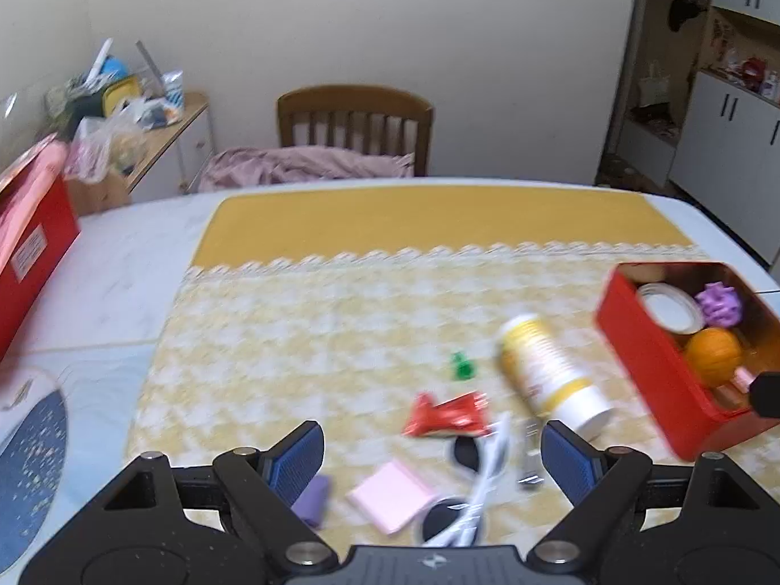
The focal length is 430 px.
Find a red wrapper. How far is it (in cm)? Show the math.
Location: (460, 415)
Opposite edges: (411, 414), (485, 414)
Size in pixels = 485 - 411 = 74 px
Actual size ≈ 5.3 cm
Depth = focal length × actual size / size in pixels = 430 × 5.3 / 74 = 30.8 cm
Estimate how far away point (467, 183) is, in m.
0.608
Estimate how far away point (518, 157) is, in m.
1.330
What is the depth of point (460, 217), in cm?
53.3
